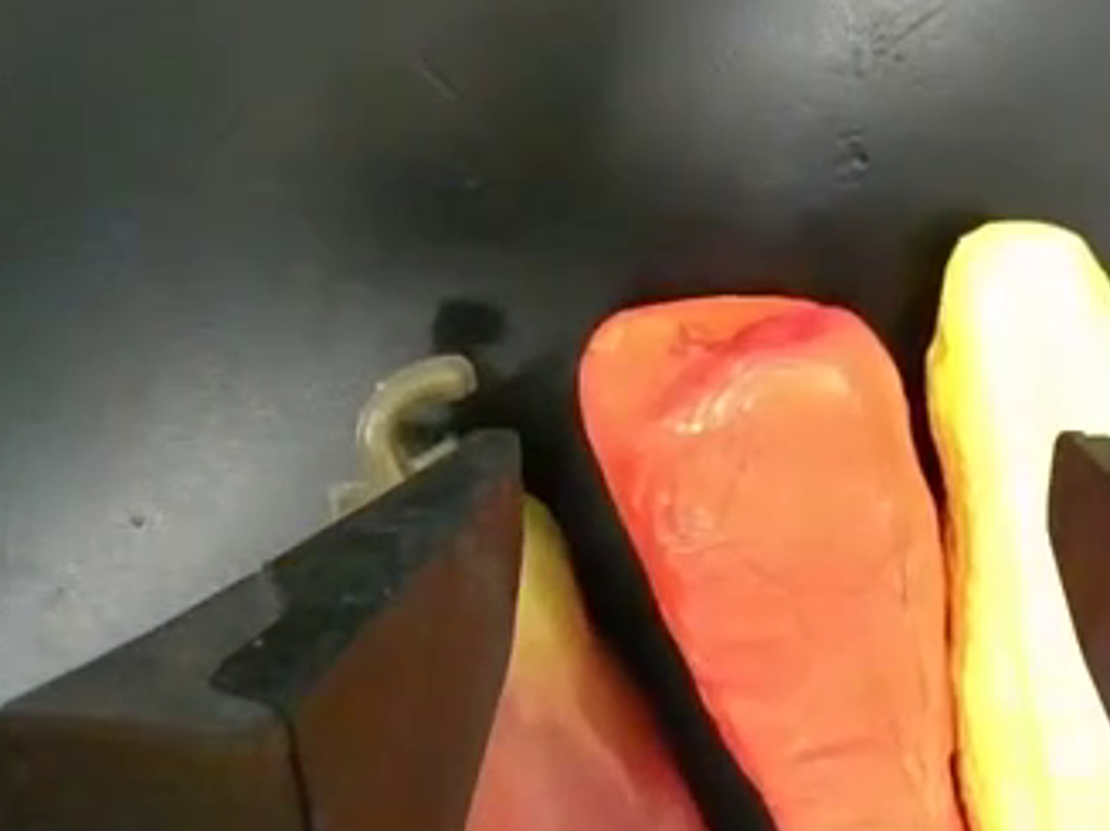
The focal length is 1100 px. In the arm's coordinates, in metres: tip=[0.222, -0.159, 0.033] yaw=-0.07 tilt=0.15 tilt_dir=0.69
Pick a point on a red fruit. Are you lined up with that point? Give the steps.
Red fruit: at (738, 388)
Spot straight below the gripper: (784, 456)
Gap right in the picture ~ -0.004 m
Gap up in the picture ~ 0.007 m
Picture right, in the arm's axes = (cos(yaw), sin(yaw)) = (cos(-0.07), sin(-0.07)) = (0.998, -0.070)
Picture up, in the arm's axes = (-sin(yaw), cos(yaw)) = (0.070, 0.998)
Move = gap right * picture right + gap up * picture up = -0.004 * (0.998, -0.070) + 0.007 * (0.070, 0.998) = (-0.004, 0.007) m
Target = tip + move = (0.222, -0.159) + (-0.004, 0.007) = (0.218, -0.152) m
Length of the move = sqrt((-0.004)**2 + 0.007**2) = 0.008 m
Lined up (within 0.02 m)? 0.008 < 0.02, so yes
